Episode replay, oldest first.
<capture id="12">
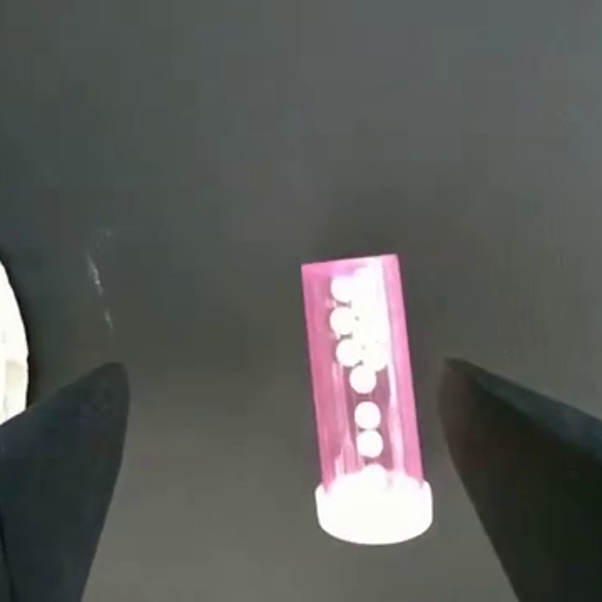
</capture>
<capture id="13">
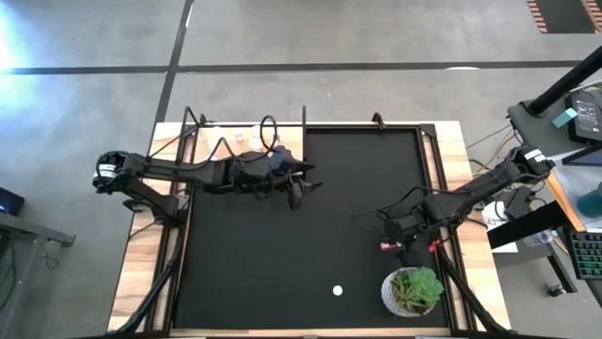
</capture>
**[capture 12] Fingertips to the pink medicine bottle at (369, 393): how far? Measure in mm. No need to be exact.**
17

